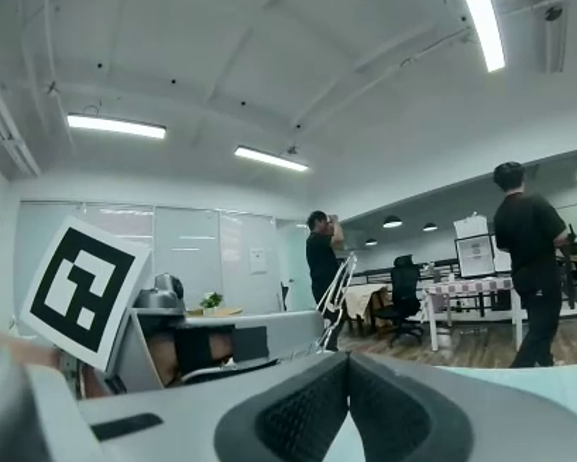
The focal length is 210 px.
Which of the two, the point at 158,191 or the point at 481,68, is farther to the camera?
the point at 158,191

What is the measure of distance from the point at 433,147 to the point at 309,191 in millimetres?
3022

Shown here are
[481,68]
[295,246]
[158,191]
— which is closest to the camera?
[481,68]

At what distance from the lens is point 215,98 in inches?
119.37

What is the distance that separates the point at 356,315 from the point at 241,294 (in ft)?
6.549

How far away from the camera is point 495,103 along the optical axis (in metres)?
1.915

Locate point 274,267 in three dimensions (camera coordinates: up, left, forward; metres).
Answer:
(-0.717, 0.290, 4.239)

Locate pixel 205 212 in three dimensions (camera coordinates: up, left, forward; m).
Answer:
(0.322, 1.445, 3.771)

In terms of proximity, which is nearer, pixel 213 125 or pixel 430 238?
pixel 213 125

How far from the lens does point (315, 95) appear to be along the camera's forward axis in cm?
306.0

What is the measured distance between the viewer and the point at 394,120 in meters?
3.318

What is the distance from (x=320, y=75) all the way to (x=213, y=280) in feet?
11.516

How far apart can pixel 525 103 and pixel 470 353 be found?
3430 mm

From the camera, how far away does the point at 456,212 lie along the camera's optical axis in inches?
178.79

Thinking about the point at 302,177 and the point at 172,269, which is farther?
the point at 302,177

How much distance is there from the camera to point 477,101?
6.997 ft

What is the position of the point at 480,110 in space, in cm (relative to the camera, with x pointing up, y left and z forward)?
(190.5, -267.0, 211.9)

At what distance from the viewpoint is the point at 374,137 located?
3689mm

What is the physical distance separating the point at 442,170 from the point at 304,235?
323.9cm

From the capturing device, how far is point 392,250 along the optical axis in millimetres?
5654

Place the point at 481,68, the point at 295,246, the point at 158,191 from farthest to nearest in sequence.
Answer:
the point at 295,246
the point at 158,191
the point at 481,68

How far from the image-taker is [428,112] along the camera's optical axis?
9.184 ft

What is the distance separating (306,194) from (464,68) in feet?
13.160
